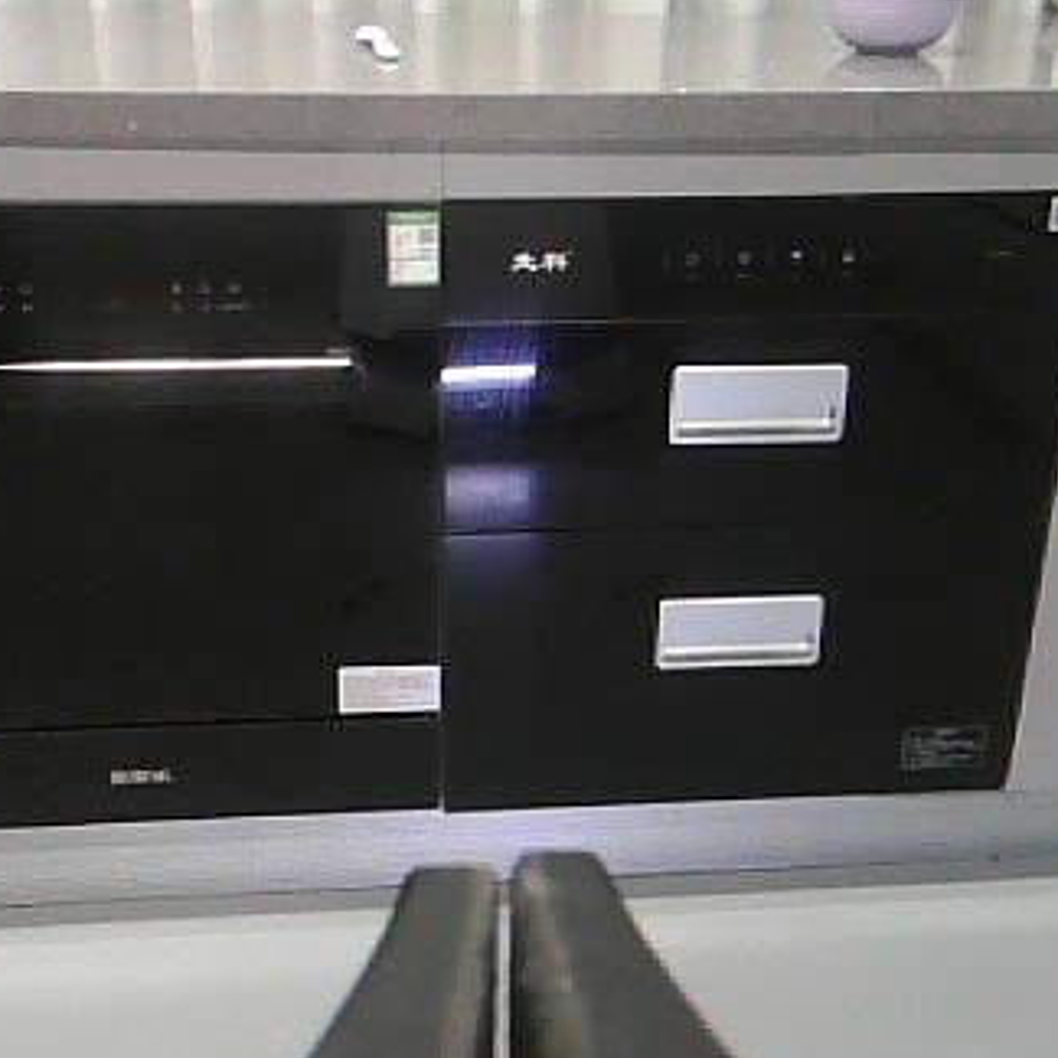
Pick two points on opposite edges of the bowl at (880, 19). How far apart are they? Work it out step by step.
Physical span ≈ 11.1 cm
Opposite edges: (831, 19), (951, 19)
Span in the image = 951 - 831 = 120 px
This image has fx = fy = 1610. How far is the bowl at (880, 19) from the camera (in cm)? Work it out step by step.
Distance from the camera = focal length * physical span / span in the image = 1610 * 11.1 / 120 = 148.9 cm
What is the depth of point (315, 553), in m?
1.487
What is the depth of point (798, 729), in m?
1.626
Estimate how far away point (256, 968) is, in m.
1.546
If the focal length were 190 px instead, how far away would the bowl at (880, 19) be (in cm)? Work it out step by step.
Distance from the camera = focal length * physical span / span in the image = 190 * 11.1 / 120 = 17.6 cm
